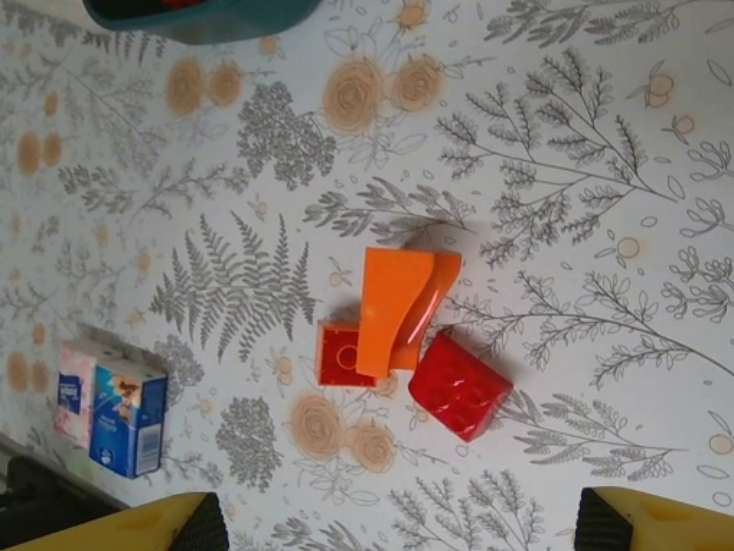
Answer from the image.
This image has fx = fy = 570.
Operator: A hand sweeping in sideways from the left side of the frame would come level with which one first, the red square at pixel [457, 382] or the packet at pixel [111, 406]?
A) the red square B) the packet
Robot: B
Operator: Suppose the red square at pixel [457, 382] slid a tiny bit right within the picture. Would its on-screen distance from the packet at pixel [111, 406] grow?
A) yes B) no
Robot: A
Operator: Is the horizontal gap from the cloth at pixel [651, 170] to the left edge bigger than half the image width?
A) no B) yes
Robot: B
